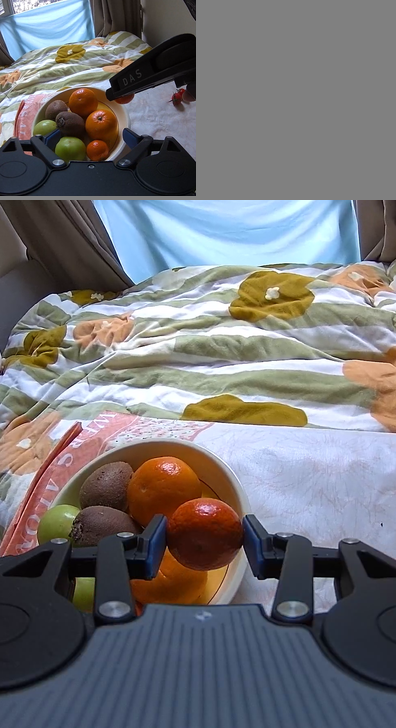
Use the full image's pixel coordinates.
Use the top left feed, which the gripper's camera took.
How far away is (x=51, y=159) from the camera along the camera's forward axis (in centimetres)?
6.0

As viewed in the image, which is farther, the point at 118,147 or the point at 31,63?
the point at 31,63

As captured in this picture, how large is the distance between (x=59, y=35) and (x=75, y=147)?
1.426 m

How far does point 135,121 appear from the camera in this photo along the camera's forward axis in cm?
23.7

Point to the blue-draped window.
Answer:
[45,28]

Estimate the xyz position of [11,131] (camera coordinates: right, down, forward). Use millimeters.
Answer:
(-452, 170, 443)

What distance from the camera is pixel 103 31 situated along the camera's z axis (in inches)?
43.90

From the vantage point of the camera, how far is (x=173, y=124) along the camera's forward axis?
0.723 ft

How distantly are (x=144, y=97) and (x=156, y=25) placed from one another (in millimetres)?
1152

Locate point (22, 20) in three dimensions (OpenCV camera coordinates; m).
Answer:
(-0.883, -0.961, 0.889)

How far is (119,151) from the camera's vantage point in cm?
16.3

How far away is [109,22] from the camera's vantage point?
99.6cm

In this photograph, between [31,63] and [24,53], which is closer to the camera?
[31,63]

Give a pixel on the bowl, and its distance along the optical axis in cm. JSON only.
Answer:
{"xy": [126, 114], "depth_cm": 21.1}

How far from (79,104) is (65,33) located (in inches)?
52.86

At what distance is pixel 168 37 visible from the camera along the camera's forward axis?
845 millimetres

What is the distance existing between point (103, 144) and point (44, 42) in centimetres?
145.4

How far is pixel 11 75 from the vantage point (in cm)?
74.1

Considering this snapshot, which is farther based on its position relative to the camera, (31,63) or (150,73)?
(31,63)
